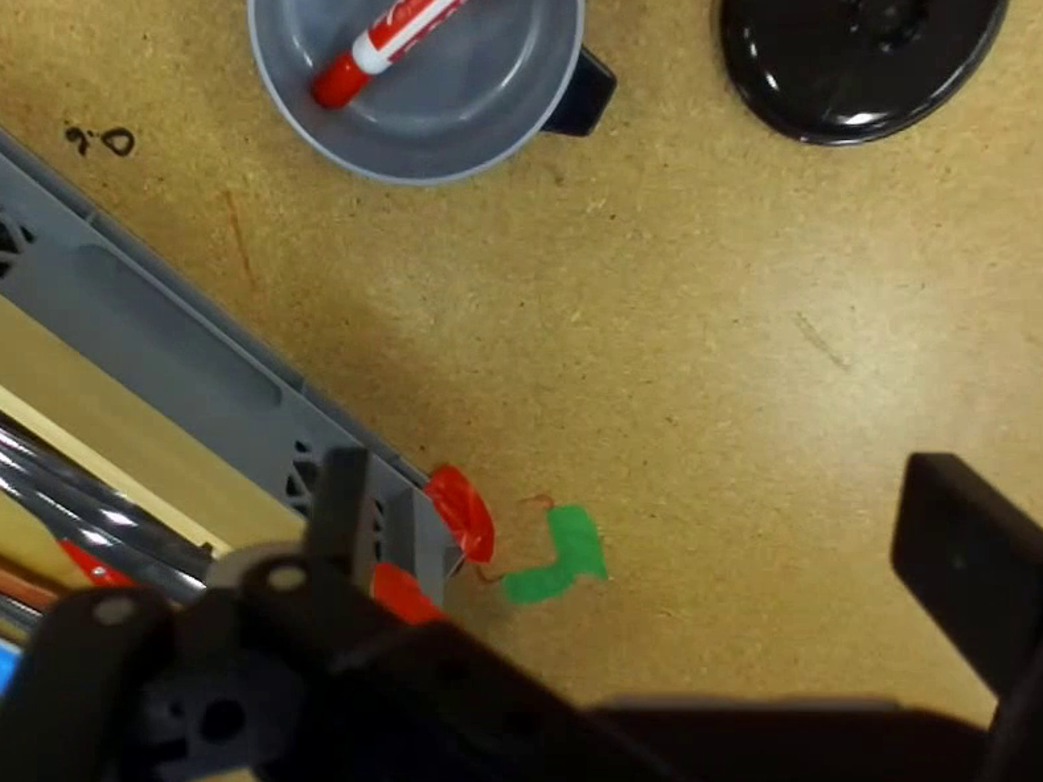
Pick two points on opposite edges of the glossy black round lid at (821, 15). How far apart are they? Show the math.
Physical size: about 11.6 cm
Endpoints: (721, 15), (1002, 15)
Size in the image = 1002 - 721 = 281 px
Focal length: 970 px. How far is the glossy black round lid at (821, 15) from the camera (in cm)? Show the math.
Depth = focal length * physical size / size in the image = 970 * 11.6 / 281 = 40.0 cm
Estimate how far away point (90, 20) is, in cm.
41.6
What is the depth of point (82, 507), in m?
0.364
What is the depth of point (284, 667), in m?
0.107
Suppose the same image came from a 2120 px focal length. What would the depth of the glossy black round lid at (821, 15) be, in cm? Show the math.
Depth = focal length * physical size / size in the image = 2120 * 11.6 / 281 = 87.5 cm
